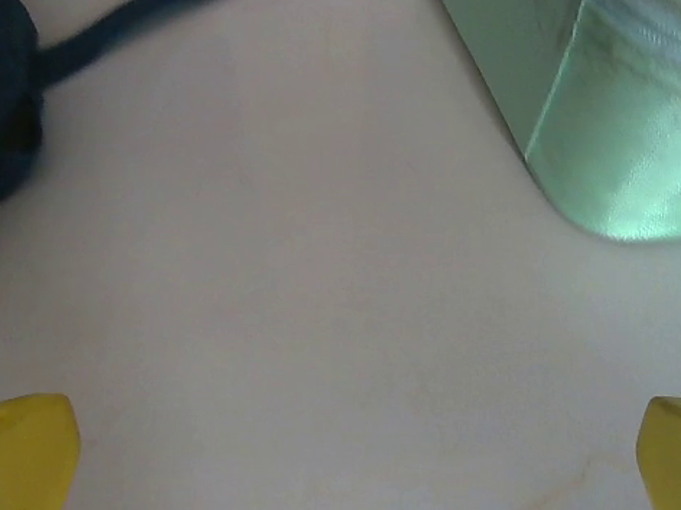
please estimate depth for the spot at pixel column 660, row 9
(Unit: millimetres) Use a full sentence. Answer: From where the picture was taken, the spot at pixel column 660, row 9 is about 161 millimetres away.
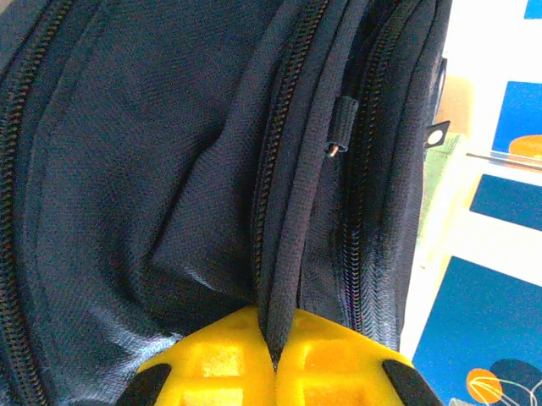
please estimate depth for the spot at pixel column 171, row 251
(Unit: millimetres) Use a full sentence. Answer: From where the picture was taken, the spot at pixel column 171, row 251 is about 85 millimetres away.
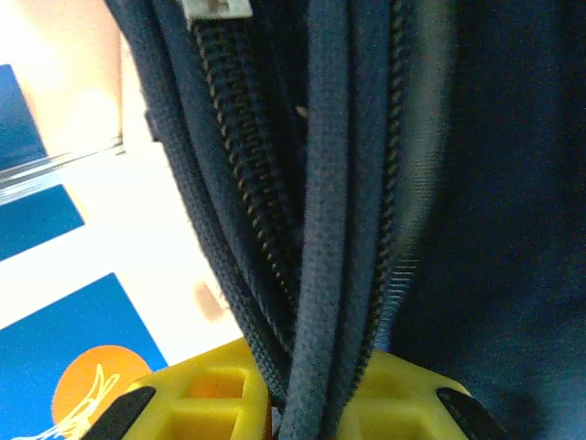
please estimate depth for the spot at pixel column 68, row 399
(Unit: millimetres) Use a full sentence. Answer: From where the picture was taken, the spot at pixel column 68, row 399 is about 601 millimetres away.
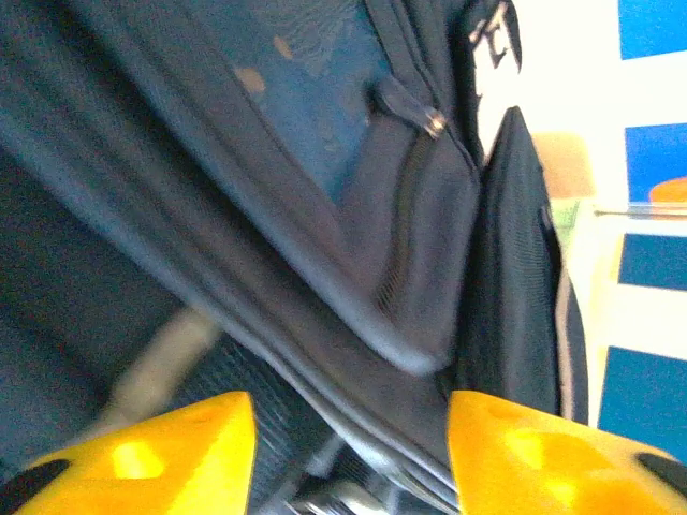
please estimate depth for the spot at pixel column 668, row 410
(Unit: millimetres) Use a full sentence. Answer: From where the picture was taken, the spot at pixel column 668, row 410 is about 665 millimetres away.
